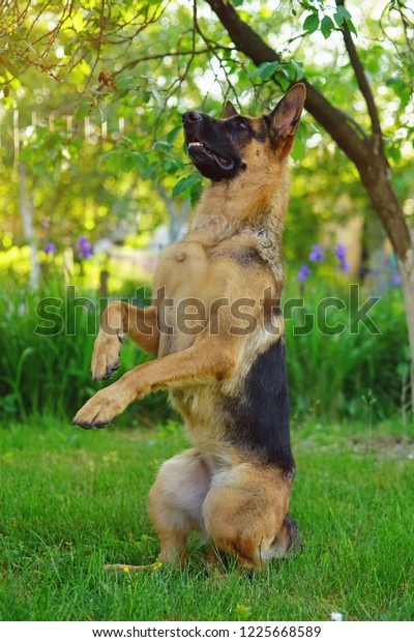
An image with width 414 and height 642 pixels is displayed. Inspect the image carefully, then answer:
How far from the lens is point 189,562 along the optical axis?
3.68 meters

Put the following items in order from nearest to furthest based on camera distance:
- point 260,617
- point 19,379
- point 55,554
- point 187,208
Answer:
point 260,617 → point 55,554 → point 19,379 → point 187,208

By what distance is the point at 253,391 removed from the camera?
3672 mm

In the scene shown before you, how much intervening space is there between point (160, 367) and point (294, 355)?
4386 millimetres

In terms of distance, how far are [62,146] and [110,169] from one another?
0.40m

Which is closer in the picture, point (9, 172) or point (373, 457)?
point (373, 457)

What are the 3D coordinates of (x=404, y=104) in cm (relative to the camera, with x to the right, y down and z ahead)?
(135, -148, 495)

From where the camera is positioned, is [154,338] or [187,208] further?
[187,208]

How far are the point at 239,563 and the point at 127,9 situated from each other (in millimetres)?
3434

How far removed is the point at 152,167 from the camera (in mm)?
4684

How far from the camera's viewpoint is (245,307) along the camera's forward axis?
141 inches

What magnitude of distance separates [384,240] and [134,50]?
6.77 m

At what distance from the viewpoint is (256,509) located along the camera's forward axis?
3.44m

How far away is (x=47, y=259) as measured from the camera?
983cm

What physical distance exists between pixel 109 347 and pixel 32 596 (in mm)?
1218

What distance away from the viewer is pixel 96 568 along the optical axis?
10.6 feet

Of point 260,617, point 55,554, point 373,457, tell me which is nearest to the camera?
point 260,617

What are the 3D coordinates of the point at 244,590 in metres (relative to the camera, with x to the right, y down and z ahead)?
(0.16, 1.18, 3.16)

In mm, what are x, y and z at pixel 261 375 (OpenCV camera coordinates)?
(277, 277, 3693)

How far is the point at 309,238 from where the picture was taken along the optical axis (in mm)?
16062

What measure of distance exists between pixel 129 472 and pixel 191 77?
6.01 meters

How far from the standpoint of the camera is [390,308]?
28.5 feet

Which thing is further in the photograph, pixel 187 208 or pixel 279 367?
pixel 187 208
